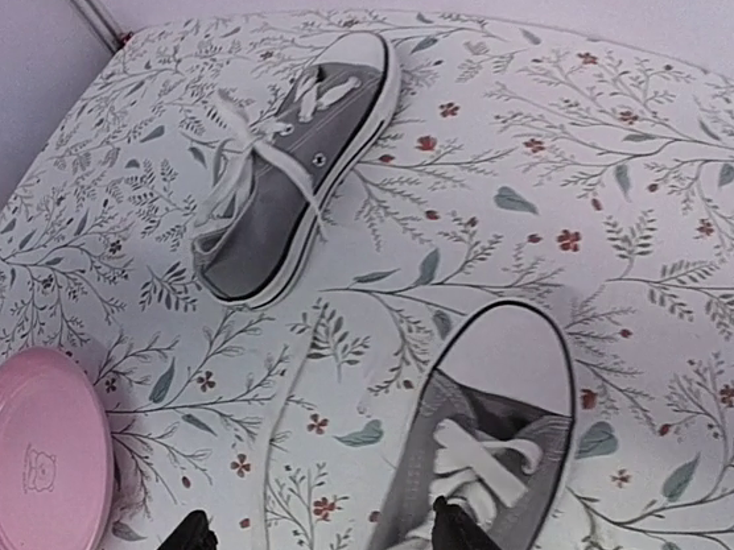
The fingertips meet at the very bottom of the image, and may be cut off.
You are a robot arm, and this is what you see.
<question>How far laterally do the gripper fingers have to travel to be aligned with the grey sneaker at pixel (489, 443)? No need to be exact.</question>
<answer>3 in to the right to line up with the grey sneaker at pixel (489, 443).</answer>
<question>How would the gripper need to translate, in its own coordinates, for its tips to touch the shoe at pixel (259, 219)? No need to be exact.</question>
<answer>1 in to the left, 1 in up and 8 in forward to reach the shoe at pixel (259, 219).</answer>
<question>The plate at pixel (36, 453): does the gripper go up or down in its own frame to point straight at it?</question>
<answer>To aim directly at the plate at pixel (36, 453), the end effector must shift, in its own frame, down.</answer>
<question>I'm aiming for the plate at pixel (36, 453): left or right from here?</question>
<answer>Looks like left.</answer>
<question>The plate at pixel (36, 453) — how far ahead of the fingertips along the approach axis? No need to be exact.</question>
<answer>About 6 in, forward only.</answer>
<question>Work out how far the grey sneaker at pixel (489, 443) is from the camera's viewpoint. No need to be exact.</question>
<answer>It's roughly 7 in from the lens.</answer>
